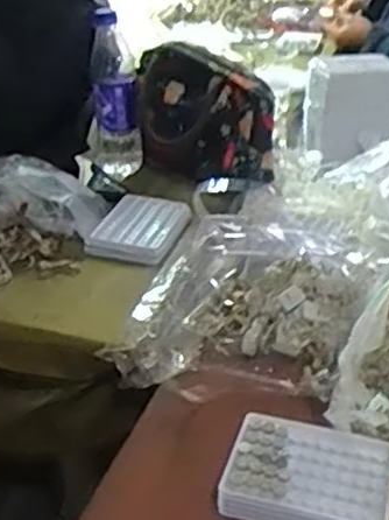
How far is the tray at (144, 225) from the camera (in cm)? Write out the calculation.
Endpoints: (91, 231), (183, 231)
Physical size: about 11.5 cm
Apparent size = 183 - 91 = 92 px
Focal length: about 730 px
Distance = focal length * physical size / apparent size = 730 * 11.5 / 92 = 91.2 cm
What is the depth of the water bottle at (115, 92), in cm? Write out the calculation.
Endpoints: (107, 5), (118, 181)
Physical size: about 25.8 cm
Apparent size = sqrt((118 - 107)^2 + (181 - 5)^2) = 176 px
Distance = focal length * physical size / apparent size = 730 * 25.8 / 176 = 107.0 cm
